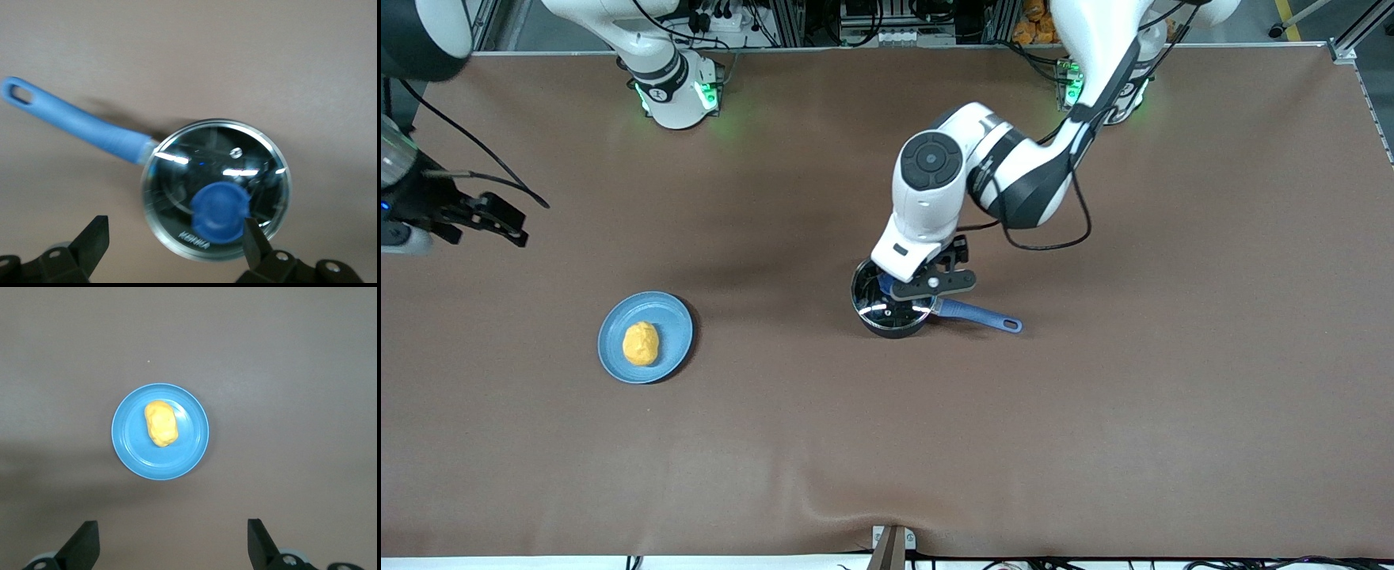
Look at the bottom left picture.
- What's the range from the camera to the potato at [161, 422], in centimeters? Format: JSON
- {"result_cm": 48.2}
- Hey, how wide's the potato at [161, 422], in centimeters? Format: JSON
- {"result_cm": 5.8}
